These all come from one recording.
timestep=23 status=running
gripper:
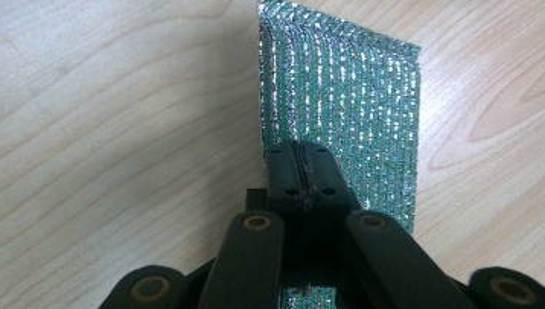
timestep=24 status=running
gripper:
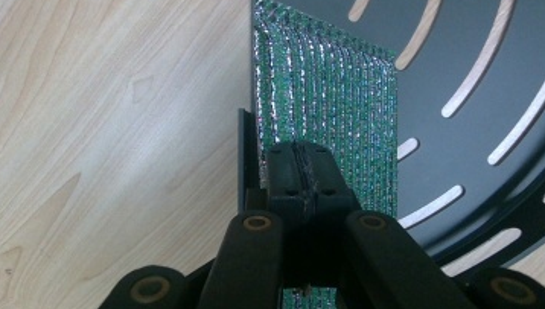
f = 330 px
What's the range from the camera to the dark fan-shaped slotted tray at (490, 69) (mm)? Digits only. 198
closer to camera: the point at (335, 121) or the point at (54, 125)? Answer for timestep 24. point at (335, 121)
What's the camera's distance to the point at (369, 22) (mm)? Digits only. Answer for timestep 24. 202
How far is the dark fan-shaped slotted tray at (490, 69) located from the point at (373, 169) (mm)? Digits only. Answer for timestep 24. 102
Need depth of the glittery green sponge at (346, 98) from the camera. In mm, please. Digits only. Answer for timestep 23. 144
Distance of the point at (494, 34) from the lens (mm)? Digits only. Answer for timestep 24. 197
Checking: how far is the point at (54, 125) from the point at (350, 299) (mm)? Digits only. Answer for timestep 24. 229
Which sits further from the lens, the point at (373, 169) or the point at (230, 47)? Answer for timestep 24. point at (230, 47)
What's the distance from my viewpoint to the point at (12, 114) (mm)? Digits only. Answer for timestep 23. 128
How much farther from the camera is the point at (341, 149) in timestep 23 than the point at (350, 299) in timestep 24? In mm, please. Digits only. 74
